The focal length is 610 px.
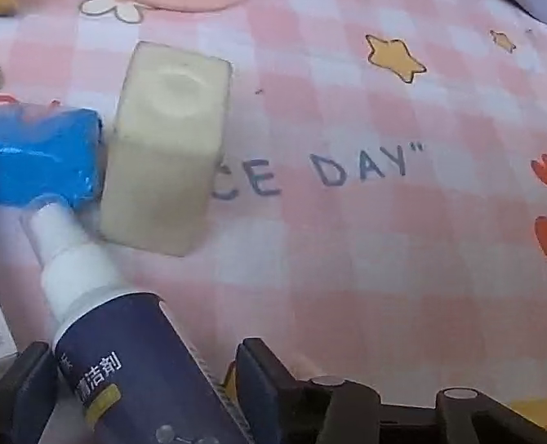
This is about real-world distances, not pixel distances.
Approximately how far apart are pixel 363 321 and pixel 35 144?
0.124 metres

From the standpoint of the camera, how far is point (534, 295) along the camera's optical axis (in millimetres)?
248

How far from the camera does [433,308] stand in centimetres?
22.5

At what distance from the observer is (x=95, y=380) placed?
0.130 meters

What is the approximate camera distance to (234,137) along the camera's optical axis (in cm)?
23.8

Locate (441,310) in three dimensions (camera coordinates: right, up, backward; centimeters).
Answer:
(6.5, -3.3, -22.5)

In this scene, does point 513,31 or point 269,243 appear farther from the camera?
point 513,31

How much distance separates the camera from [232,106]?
248 millimetres

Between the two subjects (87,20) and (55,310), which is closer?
(55,310)

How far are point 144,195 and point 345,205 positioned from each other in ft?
0.305

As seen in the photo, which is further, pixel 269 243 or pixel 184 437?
pixel 269 243

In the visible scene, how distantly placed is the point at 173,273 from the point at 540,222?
18.4 centimetres

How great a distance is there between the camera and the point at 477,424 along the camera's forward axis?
0.092 meters

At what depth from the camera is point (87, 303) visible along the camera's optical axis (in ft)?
0.458

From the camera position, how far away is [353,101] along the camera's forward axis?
0.276 m

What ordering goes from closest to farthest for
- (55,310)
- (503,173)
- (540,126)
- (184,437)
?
(184,437) < (55,310) < (503,173) < (540,126)

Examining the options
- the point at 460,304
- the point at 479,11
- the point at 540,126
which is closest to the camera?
the point at 460,304

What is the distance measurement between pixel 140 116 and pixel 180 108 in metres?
0.011

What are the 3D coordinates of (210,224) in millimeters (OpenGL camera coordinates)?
(-22, -1, -211)

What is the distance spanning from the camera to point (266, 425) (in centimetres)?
11.5

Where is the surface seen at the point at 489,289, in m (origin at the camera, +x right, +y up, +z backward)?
(0.090, -0.027, -0.241)

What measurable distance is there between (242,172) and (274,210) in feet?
0.064

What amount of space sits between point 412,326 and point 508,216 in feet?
0.293
